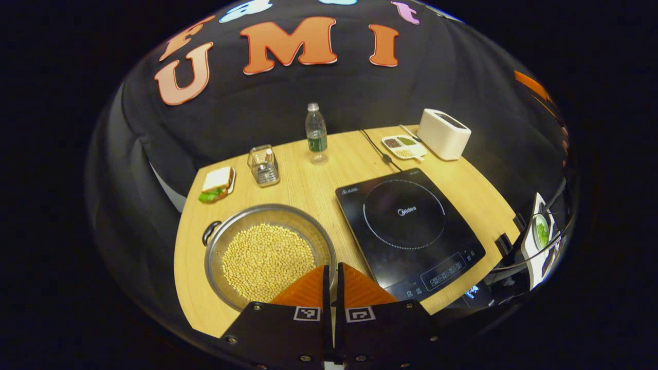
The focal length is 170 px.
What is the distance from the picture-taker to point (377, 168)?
0.484 meters

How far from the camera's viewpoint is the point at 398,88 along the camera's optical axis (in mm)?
547

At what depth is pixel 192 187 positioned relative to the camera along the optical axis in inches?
20.08

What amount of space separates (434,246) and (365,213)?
0.159m

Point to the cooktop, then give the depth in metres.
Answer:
(410,230), 0.275 metres

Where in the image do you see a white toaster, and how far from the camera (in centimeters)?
(443, 134), 43.4 centimeters

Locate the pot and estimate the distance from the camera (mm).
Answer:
(269, 255), 287 mm

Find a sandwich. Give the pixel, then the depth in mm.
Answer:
(218, 183), 438 mm

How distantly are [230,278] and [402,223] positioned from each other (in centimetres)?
36.4

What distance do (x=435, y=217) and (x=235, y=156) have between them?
2.730 ft

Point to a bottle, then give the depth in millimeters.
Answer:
(316, 133), 436 millimeters

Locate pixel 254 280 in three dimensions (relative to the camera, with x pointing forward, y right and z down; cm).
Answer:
(24.5, -14.2, 20.4)

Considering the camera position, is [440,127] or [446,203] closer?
[446,203]

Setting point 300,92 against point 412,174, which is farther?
point 300,92

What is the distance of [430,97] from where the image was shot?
552 mm

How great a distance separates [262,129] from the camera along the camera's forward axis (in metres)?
0.631

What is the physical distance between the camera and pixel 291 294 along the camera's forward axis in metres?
0.083

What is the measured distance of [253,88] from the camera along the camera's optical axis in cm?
46.8

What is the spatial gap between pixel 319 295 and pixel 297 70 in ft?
2.235

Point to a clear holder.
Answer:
(262, 165)

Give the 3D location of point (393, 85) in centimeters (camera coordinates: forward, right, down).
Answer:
(53.9, 27.7, -49.8)

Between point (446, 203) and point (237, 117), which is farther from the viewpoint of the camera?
point (237, 117)

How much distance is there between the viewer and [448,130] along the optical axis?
40.6cm
